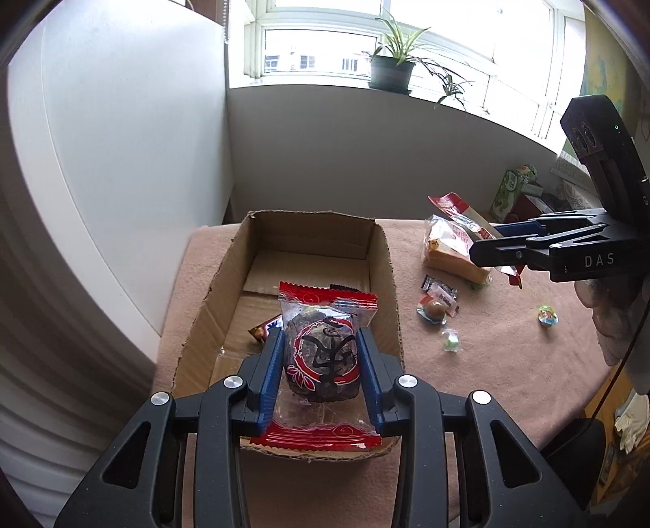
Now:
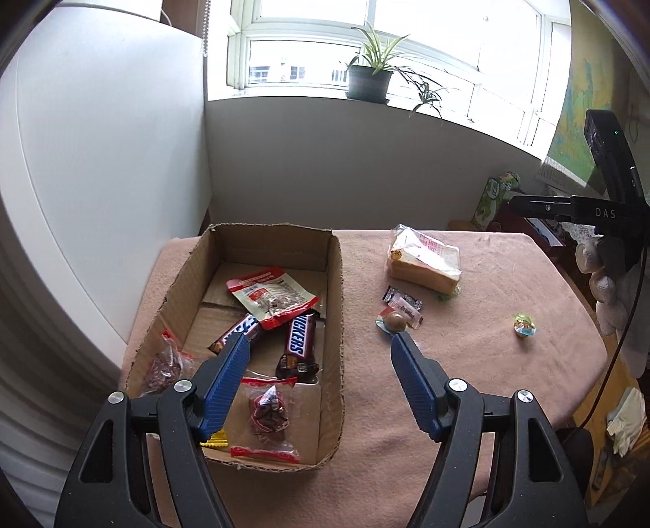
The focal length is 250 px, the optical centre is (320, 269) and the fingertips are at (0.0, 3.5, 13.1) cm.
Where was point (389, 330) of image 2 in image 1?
[430, 317]
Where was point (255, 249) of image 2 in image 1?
[295, 236]
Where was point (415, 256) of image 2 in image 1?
[451, 246]
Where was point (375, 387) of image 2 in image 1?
[420, 373]
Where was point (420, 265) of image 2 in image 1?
[455, 255]
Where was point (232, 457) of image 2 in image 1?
[297, 451]
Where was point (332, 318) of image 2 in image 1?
[382, 305]
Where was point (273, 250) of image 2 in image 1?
[314, 238]
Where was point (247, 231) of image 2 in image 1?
[288, 218]
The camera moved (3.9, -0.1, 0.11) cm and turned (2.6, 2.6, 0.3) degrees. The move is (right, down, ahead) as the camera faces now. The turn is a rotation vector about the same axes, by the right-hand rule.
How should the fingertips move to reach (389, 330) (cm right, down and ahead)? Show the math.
Same point in image 1: (430, 317)
Lens distortion: too large to triangulate
Estimated depth: about 27.5 cm
Right of the camera: about 7.9 cm
Down from the camera: about 6.9 cm
Offset = (right, down, depth) - fingertips = (7.9, 6.9, 27.5) - (0.0, 3.5, 13.1) = (7.9, 3.4, 14.4) cm
If I closed now, would that point be between the fingertips? no
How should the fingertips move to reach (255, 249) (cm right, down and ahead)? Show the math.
Same point in image 1: (295, 236)
Lens distortion: too large to triangulate
Estimated depth: about 32.4 cm
Right of the camera: about -8.7 cm
Down from the camera: about -2.8 cm
Offset = (right, down, depth) - fingertips = (-8.7, -2.8, 32.4) - (0.0, 3.5, 13.1) = (-8.7, -6.3, 19.3) cm
If I closed now, would that point be between the fingertips? no
